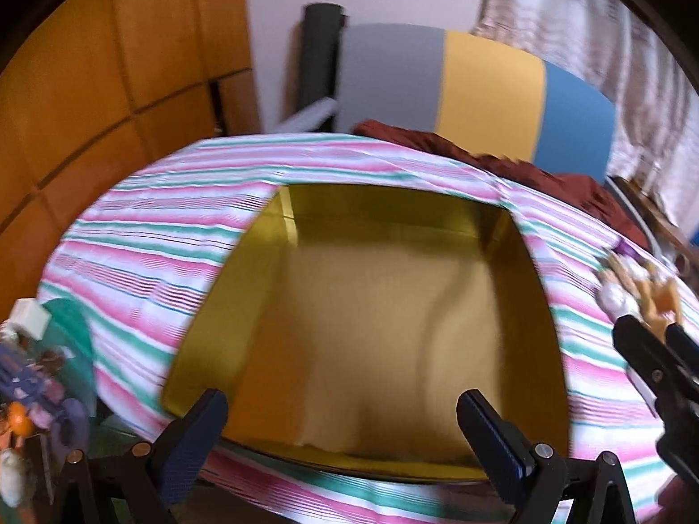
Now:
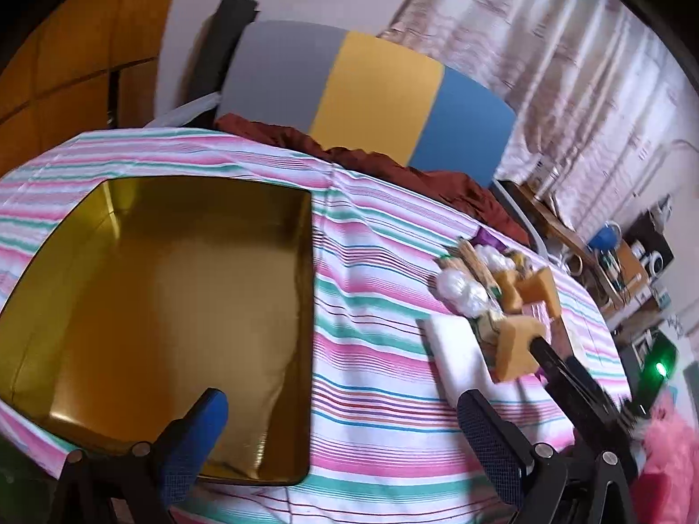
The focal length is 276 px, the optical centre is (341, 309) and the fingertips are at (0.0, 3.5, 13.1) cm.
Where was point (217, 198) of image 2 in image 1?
[402, 207]
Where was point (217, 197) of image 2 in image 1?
[402, 206]
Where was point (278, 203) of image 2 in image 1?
[474, 216]
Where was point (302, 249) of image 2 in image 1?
[496, 261]
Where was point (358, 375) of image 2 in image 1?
[568, 379]
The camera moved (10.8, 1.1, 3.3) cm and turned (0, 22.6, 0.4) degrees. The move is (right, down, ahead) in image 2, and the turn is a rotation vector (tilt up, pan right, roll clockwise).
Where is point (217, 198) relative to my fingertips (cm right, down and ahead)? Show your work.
In image 1: (402, 207)
Lens distortion: too large to triangulate
Estimated depth ≈ 27.3 cm
Right of the camera ≈ -14.1 cm
Down from the camera ≈ -12.7 cm
From the fingertips = (right, down, depth) - fingertips = (-14.1, -12.7, 27.3) - (0.0, 3.5, 13.1) = (-14.1, -16.2, 14.2) cm
Would the fingertips close on that exact spot? no
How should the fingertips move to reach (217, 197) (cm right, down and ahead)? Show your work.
In image 1: (402, 206)
Lens distortion: too large to triangulate
Estimated depth ≈ 27.2 cm
Right of the camera ≈ -14.0 cm
Down from the camera ≈ -12.8 cm
From the fingertips = (right, down, depth) - fingertips = (-14.0, -12.8, 27.2) - (0.0, 3.5, 13.1) = (-14.0, -16.3, 14.1) cm
Would the fingertips close on that exact spot? no
